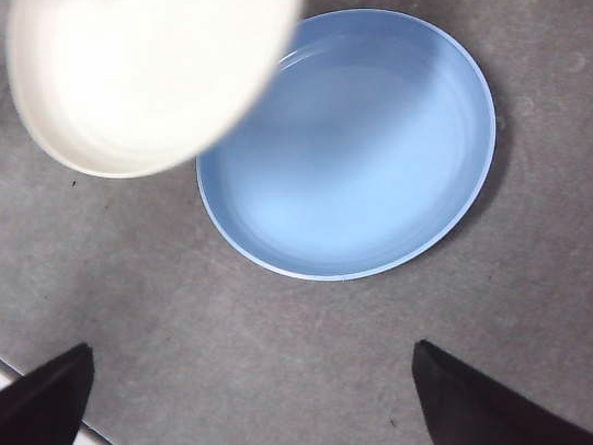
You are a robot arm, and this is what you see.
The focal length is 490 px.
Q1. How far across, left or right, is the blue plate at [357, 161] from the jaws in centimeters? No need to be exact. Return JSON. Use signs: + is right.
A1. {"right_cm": 7}

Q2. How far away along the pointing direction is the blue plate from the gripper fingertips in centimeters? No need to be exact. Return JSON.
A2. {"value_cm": 24}

